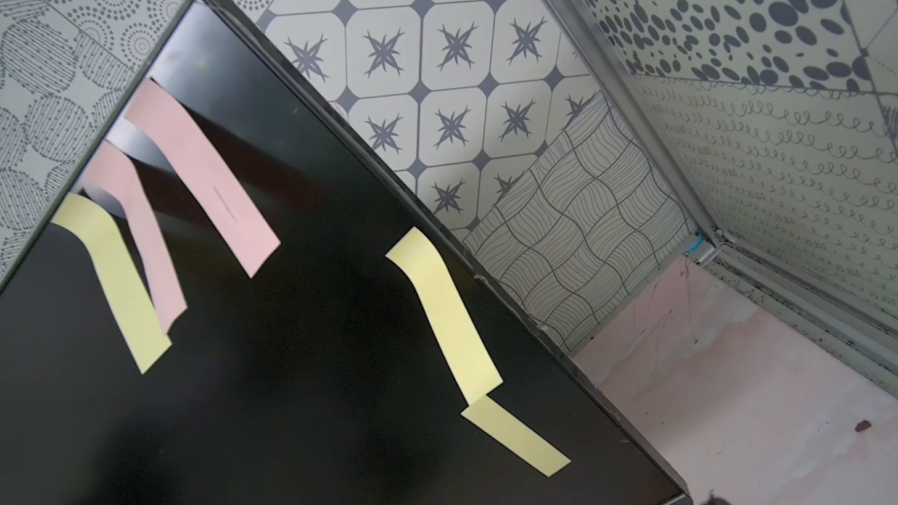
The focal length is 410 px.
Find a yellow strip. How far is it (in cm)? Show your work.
Position in the image: (90, 224)
Edges: (67, 195), (161, 354)
Size in pixels = √((161 - 67)² + (354 - 195)²) = 185 px
Physical size ≈ 7.4 cm
Depth = focal length · physical size / size in pixels = 410 · 7.4 / 185 = 16.4 cm
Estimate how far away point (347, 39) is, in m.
0.480
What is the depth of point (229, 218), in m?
0.152
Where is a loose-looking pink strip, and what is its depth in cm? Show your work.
Position in the image: (156, 111)
Edges: (137, 90), (267, 256)
Size in pixels = √((267 - 137)² + (256 - 90)²) = 211 px
Physical size ≈ 7.5 cm
Depth = focal length · physical size / size in pixels = 410 · 7.5 / 211 = 14.6 cm
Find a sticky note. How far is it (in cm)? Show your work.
Position in the image: (415, 254)
Edges: (403, 237), (488, 391)
Size in pixels = √((488 - 403)² + (391 - 237)²) = 176 px
Physical size ≈ 7.2 cm
Depth = focal length · physical size / size in pixels = 410 · 7.2 / 176 = 16.8 cm
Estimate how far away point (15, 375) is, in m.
0.207
